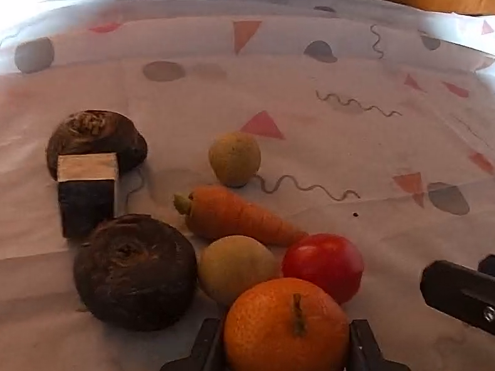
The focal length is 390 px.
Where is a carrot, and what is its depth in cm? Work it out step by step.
Pixel: (244, 217)
Opposite edges: (179, 194), (276, 247)
Size in pixels = sqrt((276 - 179)^2 + (247 - 194)^2) = 111 px
Actual size: about 4.6 cm
Distance = focal length * actual size / size in pixels = 390 * 4.6 / 111 = 16.2 cm
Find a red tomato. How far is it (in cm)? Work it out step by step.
Pixel: (325, 266)
Opposite edges: (292, 246), (361, 280)
Size in pixels = sqrt((361 - 292)^2 + (280 - 246)^2) = 77 px
Actual size: about 3.0 cm
Distance = focal length * actual size / size in pixels = 390 * 3.0 / 77 = 15.2 cm
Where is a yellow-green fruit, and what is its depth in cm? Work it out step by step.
Pixel: (235, 267)
Opposite edges: (201, 287), (265, 247)
Size in pixels = sqrt((265 - 201)^2 + (287 - 247)^2) = 75 px
Actual size: about 2.6 cm
Distance = focal length * actual size / size in pixels = 390 * 2.6 / 75 = 13.5 cm
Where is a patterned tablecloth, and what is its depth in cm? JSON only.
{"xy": [413, 142], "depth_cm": 25.5}
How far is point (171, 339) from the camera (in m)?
0.126
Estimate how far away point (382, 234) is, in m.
0.185
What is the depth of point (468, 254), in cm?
19.0
